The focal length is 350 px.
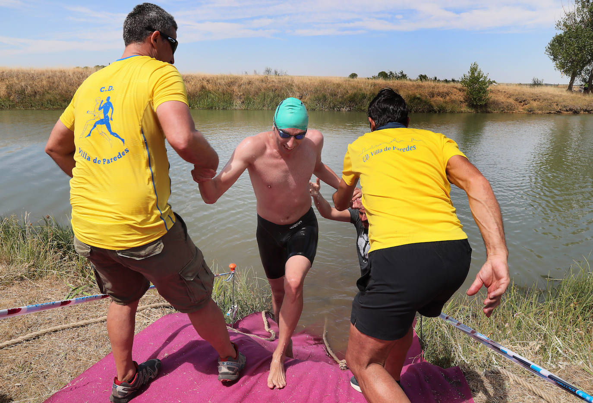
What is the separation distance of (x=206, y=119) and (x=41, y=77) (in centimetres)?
1433

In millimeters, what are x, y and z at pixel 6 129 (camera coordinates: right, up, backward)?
(-11778, 2916, -14031)

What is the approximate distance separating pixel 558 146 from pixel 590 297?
13.5m

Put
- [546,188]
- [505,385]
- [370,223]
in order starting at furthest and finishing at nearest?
[546,188], [505,385], [370,223]

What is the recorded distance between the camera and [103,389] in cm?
237

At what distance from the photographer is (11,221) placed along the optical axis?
513 centimetres

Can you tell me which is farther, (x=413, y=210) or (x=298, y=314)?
(x=298, y=314)

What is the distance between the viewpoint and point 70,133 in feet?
6.91

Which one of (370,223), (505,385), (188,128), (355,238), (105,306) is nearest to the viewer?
(188,128)

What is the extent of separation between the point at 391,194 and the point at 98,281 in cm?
187

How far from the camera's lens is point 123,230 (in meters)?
1.83

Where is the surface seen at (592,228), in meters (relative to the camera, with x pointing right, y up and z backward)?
(6.11, -0.57, -7.14)

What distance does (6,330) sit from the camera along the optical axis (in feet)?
10.2

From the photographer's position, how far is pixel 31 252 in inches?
167

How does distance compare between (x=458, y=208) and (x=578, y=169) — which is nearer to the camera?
(x=458, y=208)

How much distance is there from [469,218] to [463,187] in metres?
6.34

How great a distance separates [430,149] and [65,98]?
1082 inches

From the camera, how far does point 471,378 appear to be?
2697mm

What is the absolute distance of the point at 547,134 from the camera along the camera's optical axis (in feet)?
59.5

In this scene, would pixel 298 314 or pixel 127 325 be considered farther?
pixel 298 314

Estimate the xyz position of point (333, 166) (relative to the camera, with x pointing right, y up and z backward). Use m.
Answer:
(1.15, 1.07, -10.62)

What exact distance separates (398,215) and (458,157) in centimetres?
52

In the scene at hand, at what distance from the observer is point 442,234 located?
6.13 feet
